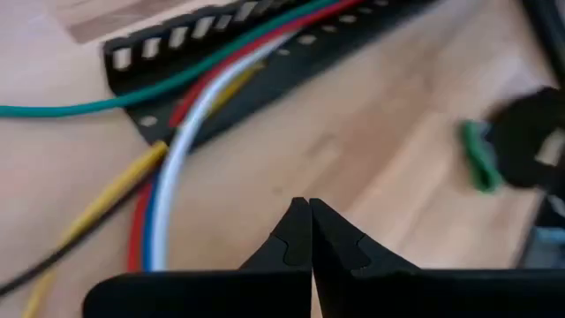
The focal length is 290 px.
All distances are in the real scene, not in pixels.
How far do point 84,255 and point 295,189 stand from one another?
0.383ft

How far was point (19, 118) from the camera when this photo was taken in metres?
0.123

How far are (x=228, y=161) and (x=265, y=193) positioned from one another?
0.030m

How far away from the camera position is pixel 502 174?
31.4cm

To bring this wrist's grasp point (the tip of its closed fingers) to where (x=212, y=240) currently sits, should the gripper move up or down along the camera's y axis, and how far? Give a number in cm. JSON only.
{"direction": "down", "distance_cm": 2.4}

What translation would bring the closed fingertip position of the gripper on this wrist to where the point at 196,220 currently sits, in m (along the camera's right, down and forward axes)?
(-0.058, 0.012, 0.044)

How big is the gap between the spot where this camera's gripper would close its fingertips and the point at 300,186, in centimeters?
8.0

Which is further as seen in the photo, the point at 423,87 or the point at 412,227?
the point at 423,87

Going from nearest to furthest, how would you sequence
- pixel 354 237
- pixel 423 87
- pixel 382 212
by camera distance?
1. pixel 354 237
2. pixel 382 212
3. pixel 423 87

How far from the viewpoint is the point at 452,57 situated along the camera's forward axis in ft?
0.995

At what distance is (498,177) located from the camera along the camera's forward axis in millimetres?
280

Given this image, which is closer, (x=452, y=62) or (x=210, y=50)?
(x=210, y=50)

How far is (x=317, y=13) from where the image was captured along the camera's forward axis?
0.686 feet

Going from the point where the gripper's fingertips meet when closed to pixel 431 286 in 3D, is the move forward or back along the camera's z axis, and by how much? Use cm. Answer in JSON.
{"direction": "back", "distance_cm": 7.4}

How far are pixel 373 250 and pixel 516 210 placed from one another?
36.7 cm

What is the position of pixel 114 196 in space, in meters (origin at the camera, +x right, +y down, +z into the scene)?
(-0.082, 0.017, 0.136)

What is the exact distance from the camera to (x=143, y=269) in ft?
0.443

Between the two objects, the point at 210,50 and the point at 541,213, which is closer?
the point at 210,50

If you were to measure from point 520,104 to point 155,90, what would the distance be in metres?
0.422

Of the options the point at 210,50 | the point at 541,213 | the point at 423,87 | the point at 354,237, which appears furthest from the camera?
the point at 541,213

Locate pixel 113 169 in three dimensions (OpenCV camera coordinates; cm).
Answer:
(-8.3, 0.3, 13.8)

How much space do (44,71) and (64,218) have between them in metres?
0.068

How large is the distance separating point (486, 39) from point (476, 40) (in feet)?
0.084

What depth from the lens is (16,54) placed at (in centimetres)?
12.5

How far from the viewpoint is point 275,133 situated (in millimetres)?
185

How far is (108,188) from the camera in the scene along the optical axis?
13.6cm

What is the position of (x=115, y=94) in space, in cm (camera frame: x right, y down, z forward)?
(-8.5, -3.4, 14.2)
